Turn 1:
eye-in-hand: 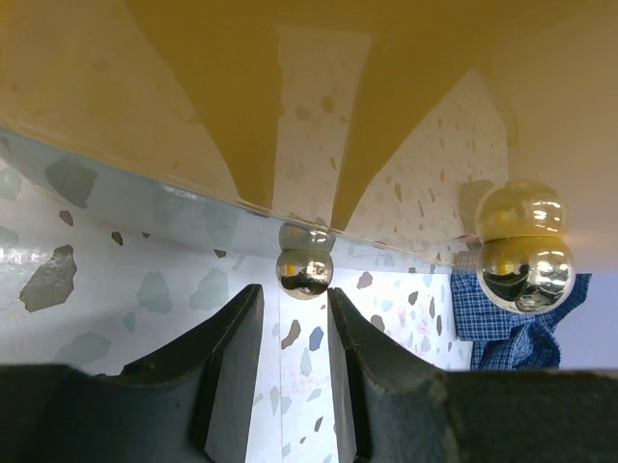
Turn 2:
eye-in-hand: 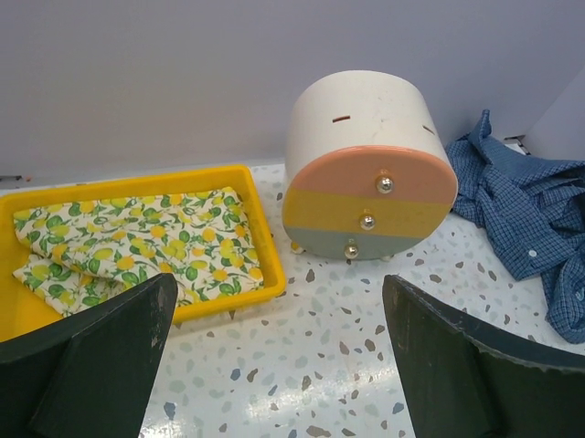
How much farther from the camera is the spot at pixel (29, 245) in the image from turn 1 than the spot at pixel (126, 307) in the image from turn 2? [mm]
28 millimetres.
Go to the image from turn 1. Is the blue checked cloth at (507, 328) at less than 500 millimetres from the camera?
Yep.
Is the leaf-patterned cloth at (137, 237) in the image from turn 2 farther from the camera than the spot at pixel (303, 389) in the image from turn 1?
Yep.
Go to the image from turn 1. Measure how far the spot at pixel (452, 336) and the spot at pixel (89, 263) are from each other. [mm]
355 millimetres.
